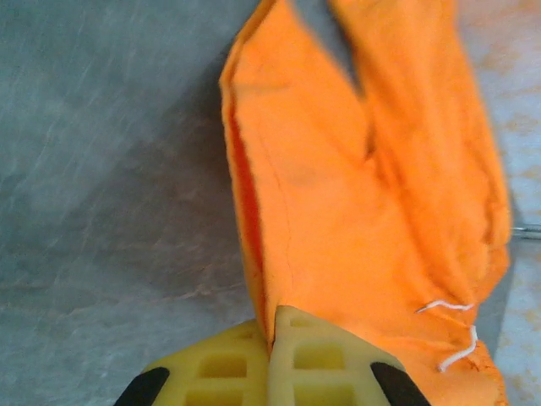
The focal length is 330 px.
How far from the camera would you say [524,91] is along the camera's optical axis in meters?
0.523

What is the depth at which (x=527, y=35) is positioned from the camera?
45.7 centimetres

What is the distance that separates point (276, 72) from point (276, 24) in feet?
0.124

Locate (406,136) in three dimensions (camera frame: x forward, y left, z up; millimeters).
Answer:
(346, -146, 70)

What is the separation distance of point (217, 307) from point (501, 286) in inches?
25.62

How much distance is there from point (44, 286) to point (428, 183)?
1.153 ft

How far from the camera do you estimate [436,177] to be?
354mm

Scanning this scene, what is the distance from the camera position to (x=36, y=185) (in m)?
0.176

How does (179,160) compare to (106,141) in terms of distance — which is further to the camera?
(179,160)

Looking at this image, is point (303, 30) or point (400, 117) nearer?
point (303, 30)

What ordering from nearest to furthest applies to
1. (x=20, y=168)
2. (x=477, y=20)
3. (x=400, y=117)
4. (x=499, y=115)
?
(x=20, y=168)
(x=400, y=117)
(x=477, y=20)
(x=499, y=115)

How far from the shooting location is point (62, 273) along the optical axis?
18.4 centimetres

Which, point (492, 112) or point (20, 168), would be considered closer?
point (20, 168)

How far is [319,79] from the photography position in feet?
0.998

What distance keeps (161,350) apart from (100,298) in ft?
0.184

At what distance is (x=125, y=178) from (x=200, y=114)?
70 millimetres

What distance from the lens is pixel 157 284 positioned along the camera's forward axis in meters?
0.218

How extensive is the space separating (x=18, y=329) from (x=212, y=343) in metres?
0.159

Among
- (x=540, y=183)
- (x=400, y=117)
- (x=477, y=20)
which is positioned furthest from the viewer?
(x=540, y=183)

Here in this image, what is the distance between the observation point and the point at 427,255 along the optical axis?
392mm

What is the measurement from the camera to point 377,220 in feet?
1.168

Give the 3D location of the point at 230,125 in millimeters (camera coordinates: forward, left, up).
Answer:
(238, 26, 56)

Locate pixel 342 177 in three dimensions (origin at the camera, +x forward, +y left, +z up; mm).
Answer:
(325, -75, 26)
